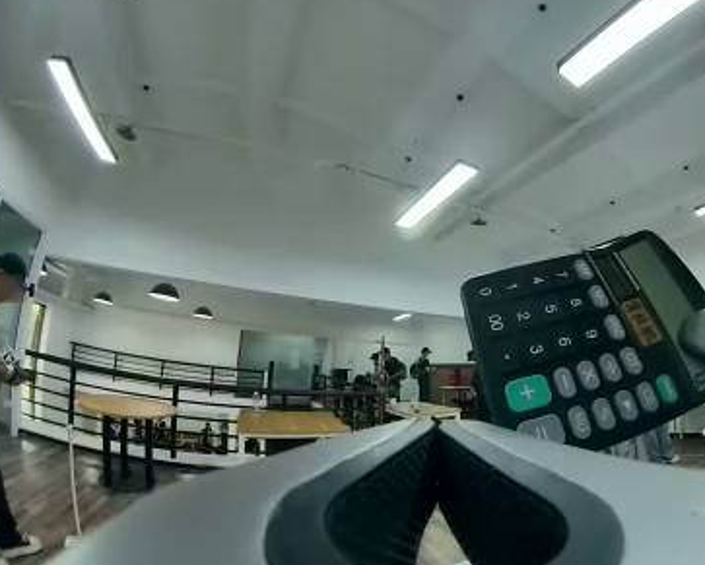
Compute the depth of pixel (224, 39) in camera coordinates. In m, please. 2.094 m
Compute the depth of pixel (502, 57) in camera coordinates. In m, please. 1.782 m
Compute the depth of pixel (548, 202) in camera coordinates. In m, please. 3.185 m
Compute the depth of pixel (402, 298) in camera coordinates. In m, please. 4.317 m
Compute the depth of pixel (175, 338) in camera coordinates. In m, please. 6.635 m
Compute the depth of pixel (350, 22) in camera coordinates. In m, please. 1.852 m
